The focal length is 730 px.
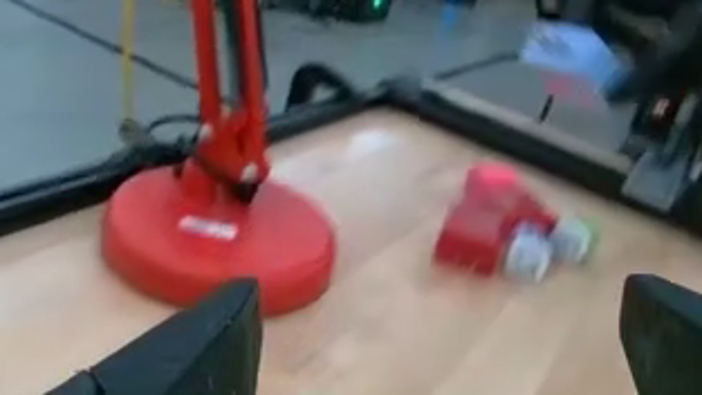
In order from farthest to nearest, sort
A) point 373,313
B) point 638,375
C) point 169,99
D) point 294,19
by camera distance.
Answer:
point 294,19 > point 169,99 > point 373,313 > point 638,375

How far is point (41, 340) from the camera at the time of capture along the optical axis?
1.160ft

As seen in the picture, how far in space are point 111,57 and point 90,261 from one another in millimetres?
3041

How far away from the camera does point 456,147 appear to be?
766mm

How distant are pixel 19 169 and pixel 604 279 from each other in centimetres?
201.4

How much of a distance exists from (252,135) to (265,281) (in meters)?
0.09

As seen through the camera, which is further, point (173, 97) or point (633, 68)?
point (173, 97)

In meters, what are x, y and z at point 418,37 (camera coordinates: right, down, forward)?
(0.491, -1.160, 5.205)

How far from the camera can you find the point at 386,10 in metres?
5.35

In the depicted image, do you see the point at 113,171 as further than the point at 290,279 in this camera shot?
Yes

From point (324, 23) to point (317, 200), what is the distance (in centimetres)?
446.4

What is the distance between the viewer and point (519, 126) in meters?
0.84

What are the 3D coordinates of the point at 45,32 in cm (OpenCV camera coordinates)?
(-139.0, -75.4, 332.1)

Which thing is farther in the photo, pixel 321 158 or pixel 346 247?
pixel 321 158

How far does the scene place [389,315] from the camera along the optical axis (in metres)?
0.45

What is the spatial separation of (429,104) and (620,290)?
336 millimetres

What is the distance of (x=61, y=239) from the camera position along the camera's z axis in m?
0.43

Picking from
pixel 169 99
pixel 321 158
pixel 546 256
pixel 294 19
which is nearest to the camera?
pixel 546 256

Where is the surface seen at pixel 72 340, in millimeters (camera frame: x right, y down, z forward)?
(-135, 69, 359)

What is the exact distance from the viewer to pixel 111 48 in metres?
3.36

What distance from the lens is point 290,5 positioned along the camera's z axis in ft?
16.58

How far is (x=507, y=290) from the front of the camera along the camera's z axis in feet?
1.70

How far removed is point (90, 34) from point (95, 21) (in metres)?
0.23
